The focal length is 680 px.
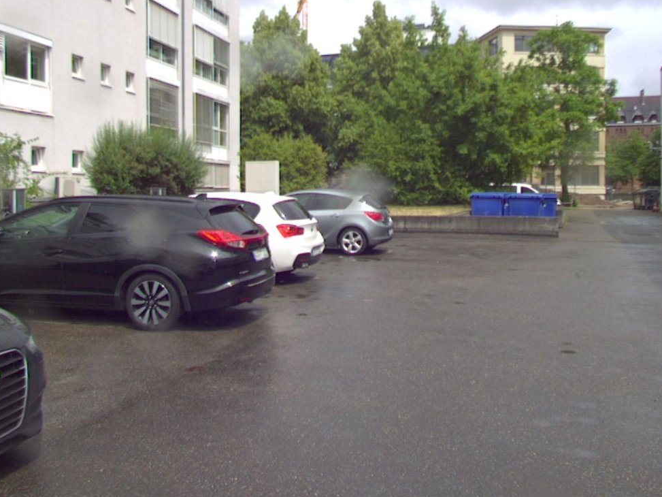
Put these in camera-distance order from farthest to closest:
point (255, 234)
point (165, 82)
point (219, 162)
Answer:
point (219, 162) > point (165, 82) > point (255, 234)

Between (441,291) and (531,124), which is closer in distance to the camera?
(441,291)

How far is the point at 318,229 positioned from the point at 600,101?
50579mm

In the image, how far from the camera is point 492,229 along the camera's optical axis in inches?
782

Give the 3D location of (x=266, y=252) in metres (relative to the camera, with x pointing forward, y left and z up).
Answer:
(8.00, 0.77, -0.04)

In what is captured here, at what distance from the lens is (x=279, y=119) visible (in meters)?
43.2

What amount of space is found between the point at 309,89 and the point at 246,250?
36.8 metres

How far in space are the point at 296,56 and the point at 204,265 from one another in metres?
38.6

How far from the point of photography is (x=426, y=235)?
20.3m

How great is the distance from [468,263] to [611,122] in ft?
156

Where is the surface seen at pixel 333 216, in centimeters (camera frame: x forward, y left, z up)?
(1552, -3, 72)

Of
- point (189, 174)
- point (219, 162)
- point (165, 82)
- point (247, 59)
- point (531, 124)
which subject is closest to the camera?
point (189, 174)

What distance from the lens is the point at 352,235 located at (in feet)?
50.6

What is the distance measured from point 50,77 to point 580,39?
45830 millimetres

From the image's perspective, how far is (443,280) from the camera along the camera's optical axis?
11339mm

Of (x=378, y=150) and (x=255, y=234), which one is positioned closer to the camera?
(x=255, y=234)

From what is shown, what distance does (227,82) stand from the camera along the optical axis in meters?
34.6

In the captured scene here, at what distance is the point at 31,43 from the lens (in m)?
19.6

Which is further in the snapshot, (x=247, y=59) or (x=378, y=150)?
(x=247, y=59)

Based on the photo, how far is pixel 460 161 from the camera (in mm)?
29852

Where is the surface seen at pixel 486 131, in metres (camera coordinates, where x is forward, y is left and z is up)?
(29.49, -6.74, 4.95)

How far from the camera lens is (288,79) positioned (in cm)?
4489

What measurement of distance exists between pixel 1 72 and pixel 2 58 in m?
0.37
